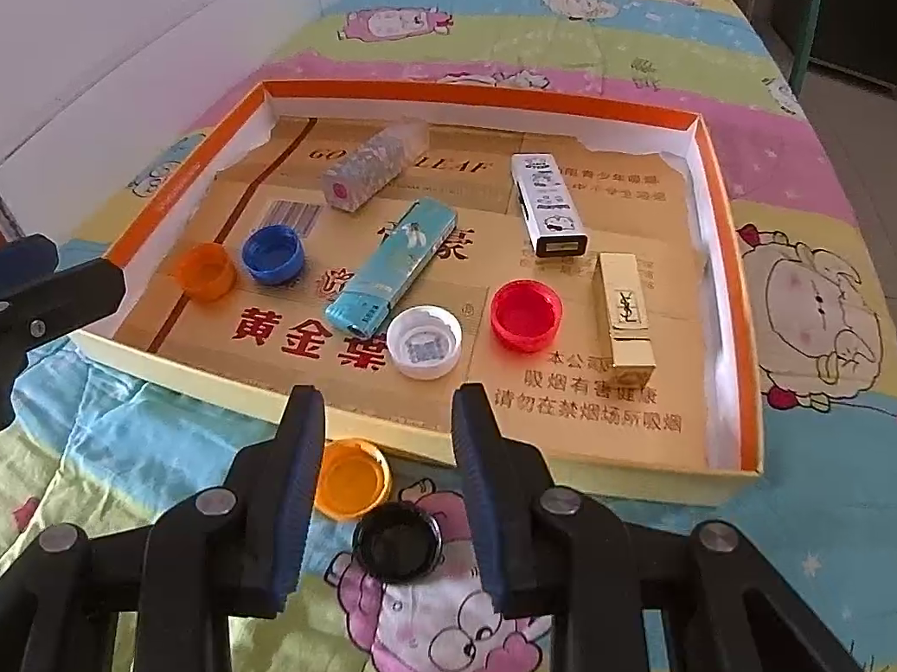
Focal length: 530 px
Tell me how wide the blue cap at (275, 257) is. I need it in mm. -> 31 millimetres wide.
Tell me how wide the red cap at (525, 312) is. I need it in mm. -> 31 millimetres wide.
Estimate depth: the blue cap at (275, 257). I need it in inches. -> The depth is 10.4 inches.
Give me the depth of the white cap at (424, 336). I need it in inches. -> About 8.7 inches from the camera.
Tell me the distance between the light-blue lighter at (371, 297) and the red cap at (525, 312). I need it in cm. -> Around 6.8 centimetres, point to point.
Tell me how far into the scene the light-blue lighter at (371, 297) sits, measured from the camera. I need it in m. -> Around 0.233 metres.
